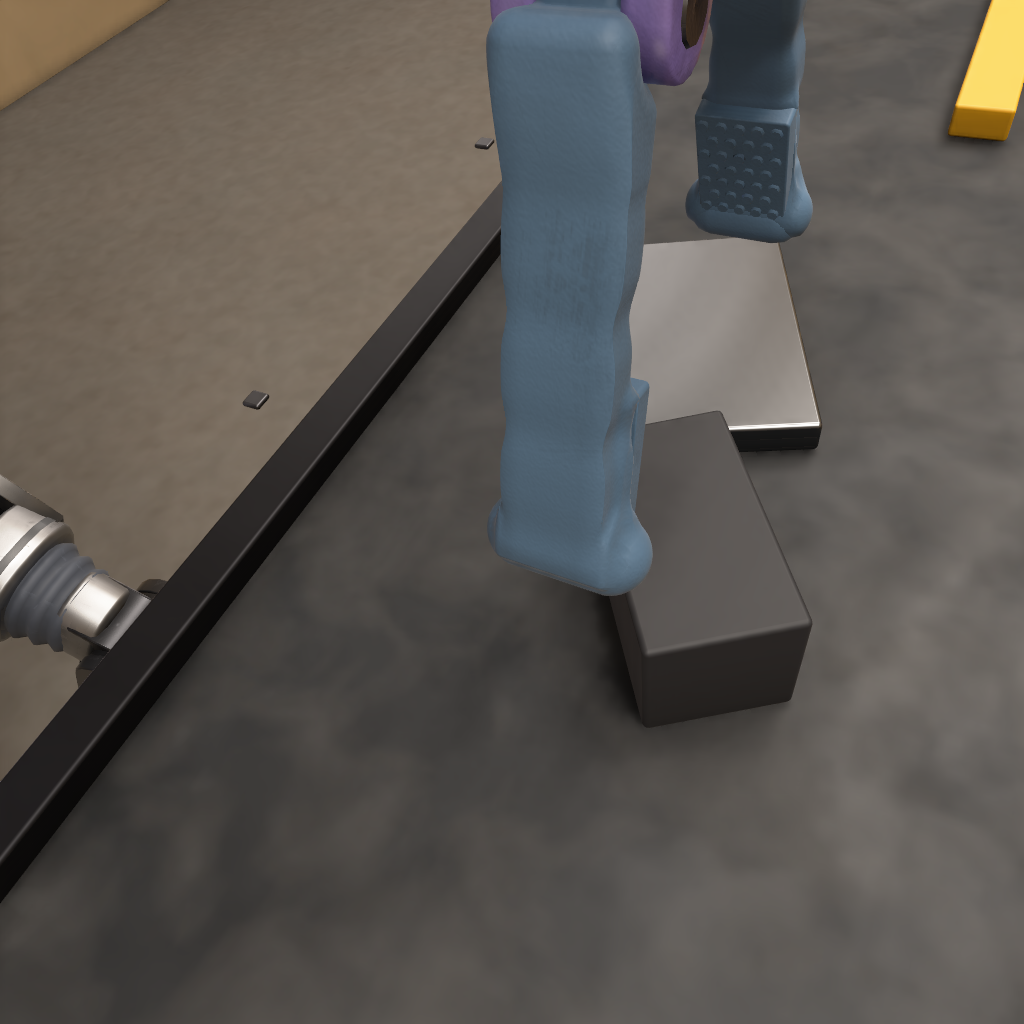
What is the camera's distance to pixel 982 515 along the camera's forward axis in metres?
0.318

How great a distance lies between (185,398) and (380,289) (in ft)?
1.472

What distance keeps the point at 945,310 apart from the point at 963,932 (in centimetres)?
26.8

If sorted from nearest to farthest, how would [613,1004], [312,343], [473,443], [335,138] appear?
[613,1004], [473,443], [312,343], [335,138]

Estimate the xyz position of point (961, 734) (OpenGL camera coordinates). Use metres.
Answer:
(0.141, -0.070, -0.268)

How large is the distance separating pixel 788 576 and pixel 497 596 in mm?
112

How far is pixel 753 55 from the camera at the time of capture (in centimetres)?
18.0

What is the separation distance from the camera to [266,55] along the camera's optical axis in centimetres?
258.1

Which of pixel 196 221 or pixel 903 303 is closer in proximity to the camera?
pixel 903 303

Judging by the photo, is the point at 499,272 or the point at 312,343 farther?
the point at 312,343

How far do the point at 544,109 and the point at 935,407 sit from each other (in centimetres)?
30.1

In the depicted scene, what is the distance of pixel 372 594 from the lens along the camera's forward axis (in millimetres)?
330

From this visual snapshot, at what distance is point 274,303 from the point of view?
1.784 m

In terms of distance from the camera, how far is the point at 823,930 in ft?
0.784

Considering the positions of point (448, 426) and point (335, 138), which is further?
point (335, 138)

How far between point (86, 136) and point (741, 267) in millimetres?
2548

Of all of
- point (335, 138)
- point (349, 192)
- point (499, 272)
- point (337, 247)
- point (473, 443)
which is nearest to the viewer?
point (473, 443)

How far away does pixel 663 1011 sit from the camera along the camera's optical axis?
231mm

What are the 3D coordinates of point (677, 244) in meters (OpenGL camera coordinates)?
(0.081, 0.131, -0.420)

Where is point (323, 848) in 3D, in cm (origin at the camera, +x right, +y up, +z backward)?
(-6.0, -10.6, -27.1)

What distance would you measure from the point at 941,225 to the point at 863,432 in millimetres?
153

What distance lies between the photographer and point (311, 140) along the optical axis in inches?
86.99

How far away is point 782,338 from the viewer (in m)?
0.369
